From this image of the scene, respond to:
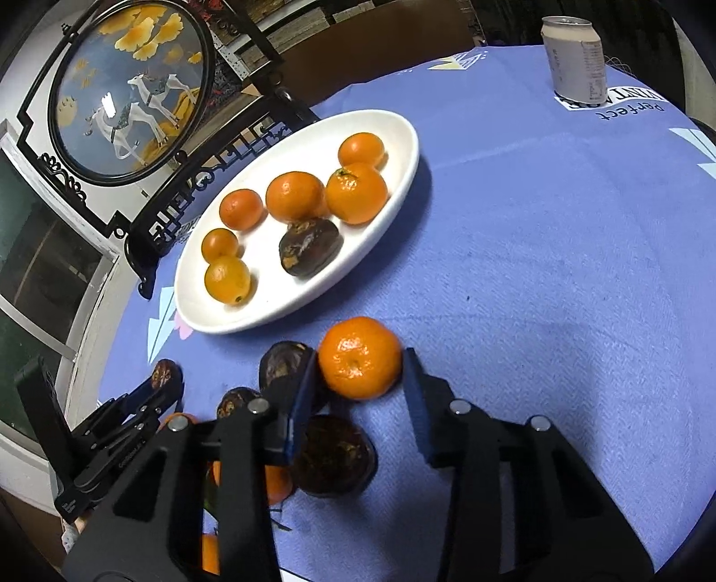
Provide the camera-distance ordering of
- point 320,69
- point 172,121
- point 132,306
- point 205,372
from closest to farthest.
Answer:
point 205,372
point 172,121
point 132,306
point 320,69

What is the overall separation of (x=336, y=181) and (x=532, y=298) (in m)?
0.129

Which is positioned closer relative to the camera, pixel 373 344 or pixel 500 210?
pixel 373 344

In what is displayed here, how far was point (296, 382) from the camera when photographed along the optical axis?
94 millimetres

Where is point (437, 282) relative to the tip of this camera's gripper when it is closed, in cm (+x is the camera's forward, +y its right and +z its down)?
(1.4, 4.2, -3.7)

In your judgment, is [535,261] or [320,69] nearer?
[535,261]

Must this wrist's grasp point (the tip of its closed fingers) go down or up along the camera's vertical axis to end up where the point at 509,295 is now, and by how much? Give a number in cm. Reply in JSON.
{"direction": "up", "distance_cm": 3.1}

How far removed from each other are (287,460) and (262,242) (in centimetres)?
20.3

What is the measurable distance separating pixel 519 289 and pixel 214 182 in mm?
425

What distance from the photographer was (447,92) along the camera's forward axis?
25.9 centimetres

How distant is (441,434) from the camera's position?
6.8 cm

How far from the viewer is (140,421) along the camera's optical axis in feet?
0.438

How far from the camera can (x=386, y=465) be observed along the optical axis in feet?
0.341

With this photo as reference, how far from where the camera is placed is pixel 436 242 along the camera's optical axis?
0.157 metres

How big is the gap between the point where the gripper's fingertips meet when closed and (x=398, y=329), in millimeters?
26

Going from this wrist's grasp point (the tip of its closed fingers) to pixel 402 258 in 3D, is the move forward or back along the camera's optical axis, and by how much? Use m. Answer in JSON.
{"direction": "forward", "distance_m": 0.033}

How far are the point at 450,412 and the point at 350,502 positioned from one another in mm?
76

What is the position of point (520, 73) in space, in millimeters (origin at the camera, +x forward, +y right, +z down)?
(222, 203, -264)

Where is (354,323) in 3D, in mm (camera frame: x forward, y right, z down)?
(121, -2, 17)

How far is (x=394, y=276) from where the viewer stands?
0.159 meters

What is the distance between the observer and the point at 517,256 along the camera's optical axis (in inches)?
5.02

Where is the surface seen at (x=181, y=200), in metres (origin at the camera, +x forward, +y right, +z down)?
(0.361, -0.283, -0.134)

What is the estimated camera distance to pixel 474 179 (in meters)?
0.170

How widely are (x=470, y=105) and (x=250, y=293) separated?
0.278 metres

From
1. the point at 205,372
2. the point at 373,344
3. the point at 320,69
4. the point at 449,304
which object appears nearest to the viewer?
the point at 373,344

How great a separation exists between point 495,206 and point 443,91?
0.221 m

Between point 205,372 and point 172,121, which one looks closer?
point 205,372
